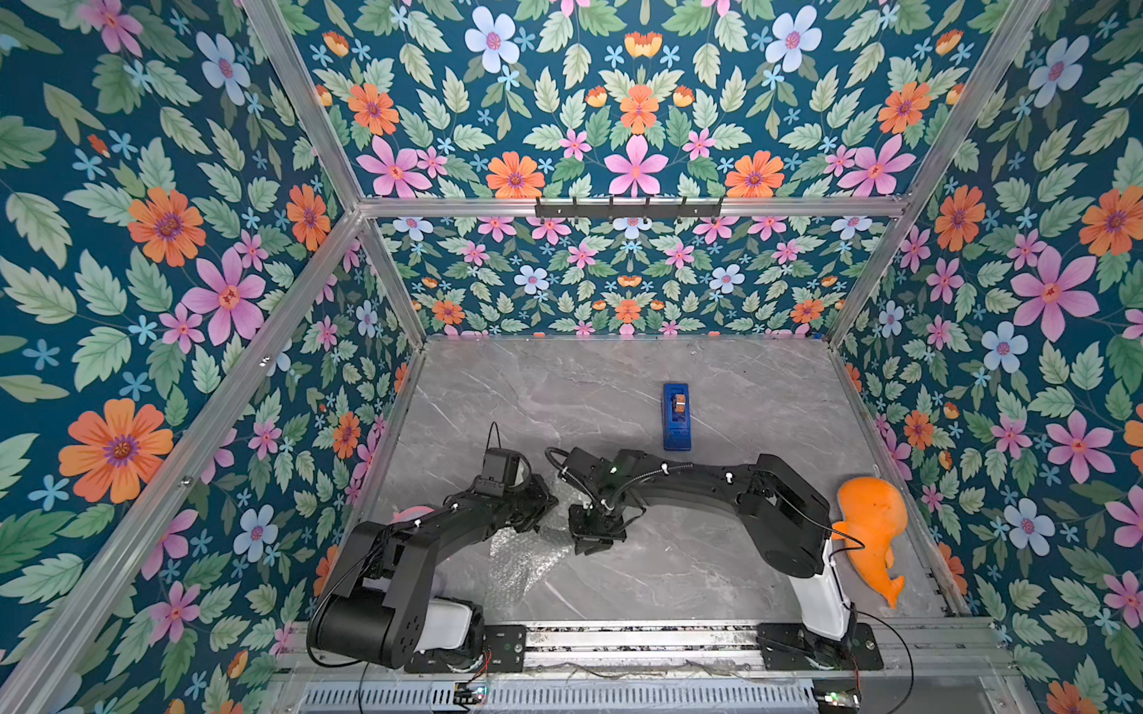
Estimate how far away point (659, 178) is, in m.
0.92
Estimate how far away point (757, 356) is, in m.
1.18
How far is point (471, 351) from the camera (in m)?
1.21
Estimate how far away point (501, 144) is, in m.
0.86
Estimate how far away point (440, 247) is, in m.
1.04
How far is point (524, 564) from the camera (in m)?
0.84
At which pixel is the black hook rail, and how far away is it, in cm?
(611, 210), 93.6 cm
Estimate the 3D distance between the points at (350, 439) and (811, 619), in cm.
94.8
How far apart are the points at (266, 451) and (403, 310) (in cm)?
52.6
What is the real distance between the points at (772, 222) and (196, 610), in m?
1.23
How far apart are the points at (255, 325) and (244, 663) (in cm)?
53.2
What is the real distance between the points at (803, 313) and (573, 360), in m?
0.65
